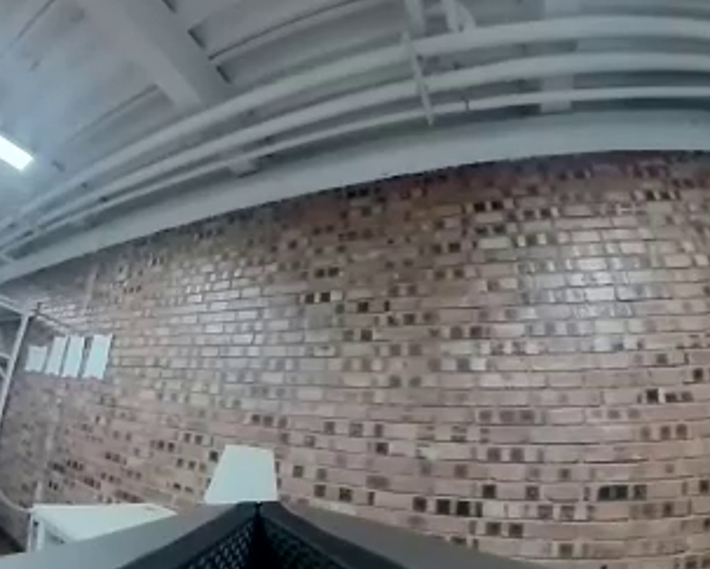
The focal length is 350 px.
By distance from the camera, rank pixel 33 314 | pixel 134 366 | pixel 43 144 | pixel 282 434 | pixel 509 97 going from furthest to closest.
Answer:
pixel 33 314
pixel 43 144
pixel 134 366
pixel 509 97
pixel 282 434

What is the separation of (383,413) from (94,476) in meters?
1.596

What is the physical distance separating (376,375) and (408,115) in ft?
3.684

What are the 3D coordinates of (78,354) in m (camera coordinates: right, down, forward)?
(-1.792, 0.431, 1.813)

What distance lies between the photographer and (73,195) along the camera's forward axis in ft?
7.380

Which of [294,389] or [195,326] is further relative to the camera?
[195,326]

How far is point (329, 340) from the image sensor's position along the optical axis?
1424 mm

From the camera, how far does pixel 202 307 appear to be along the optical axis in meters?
1.688

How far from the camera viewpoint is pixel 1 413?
179.2 centimetres

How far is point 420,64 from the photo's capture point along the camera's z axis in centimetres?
134.2

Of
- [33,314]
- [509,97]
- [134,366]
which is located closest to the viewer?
[509,97]

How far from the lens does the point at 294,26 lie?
156.7 centimetres

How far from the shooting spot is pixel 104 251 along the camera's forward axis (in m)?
2.214

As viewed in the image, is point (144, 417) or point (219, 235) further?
point (219, 235)

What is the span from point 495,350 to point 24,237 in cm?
372.4

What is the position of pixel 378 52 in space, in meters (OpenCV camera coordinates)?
(0.130, -0.928, 1.345)

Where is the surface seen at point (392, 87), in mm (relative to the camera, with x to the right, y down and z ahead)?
(183, -822, 1447)

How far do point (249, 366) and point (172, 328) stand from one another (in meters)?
0.567

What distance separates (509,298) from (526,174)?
0.598 metres

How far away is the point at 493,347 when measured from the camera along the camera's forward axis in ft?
4.121

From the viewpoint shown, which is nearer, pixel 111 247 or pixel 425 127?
pixel 425 127

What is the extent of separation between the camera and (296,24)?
1.557 metres

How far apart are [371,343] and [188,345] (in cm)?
91.9
